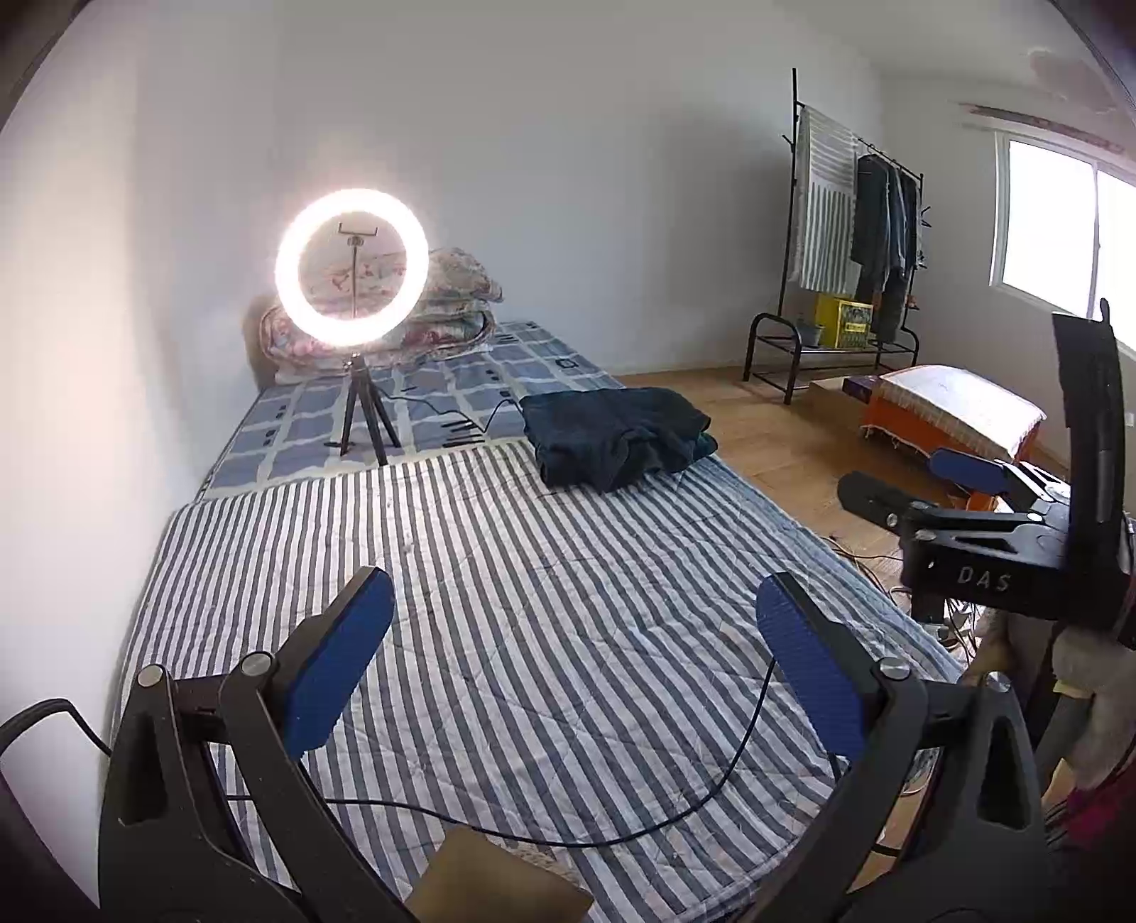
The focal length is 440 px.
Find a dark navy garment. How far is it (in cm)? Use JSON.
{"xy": [616, 437], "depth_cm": 71.8}
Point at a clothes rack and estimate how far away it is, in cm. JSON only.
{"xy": [853, 235], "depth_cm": 191.4}
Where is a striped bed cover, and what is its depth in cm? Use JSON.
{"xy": [498, 569], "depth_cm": 54.4}
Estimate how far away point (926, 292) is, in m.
2.393
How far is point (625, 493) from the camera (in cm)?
69.5
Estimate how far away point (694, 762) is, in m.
0.314
